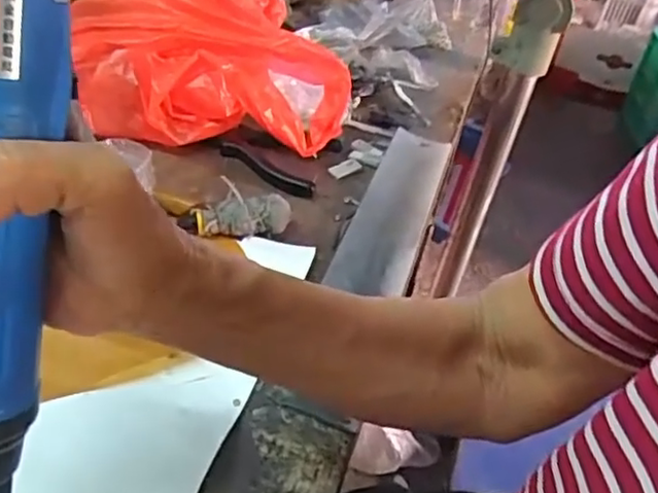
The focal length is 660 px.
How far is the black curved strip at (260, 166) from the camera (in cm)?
54.1
